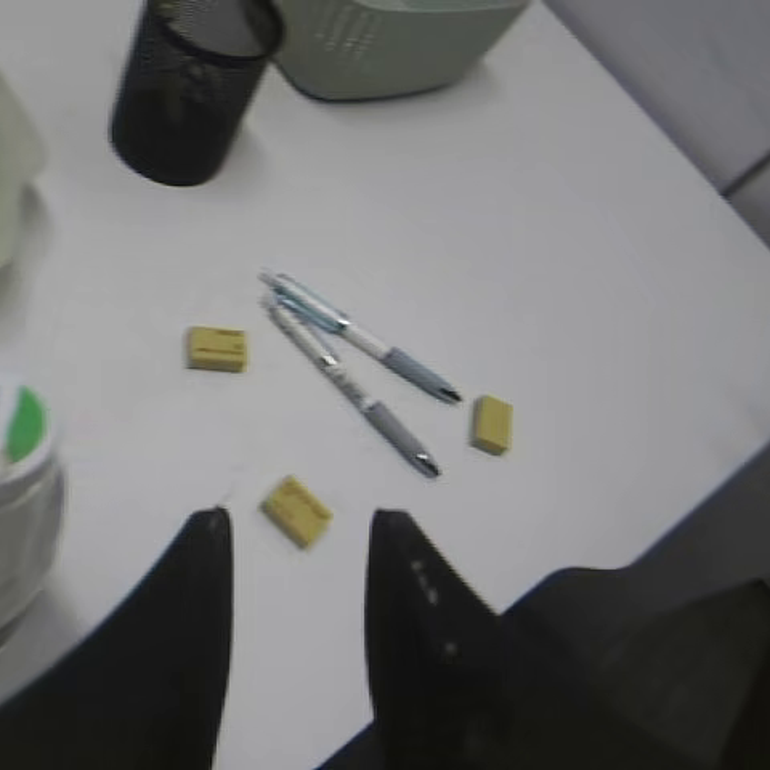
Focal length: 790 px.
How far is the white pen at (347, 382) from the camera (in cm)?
46.4
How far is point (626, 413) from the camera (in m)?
0.534
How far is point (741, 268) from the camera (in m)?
0.680
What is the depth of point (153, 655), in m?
0.079
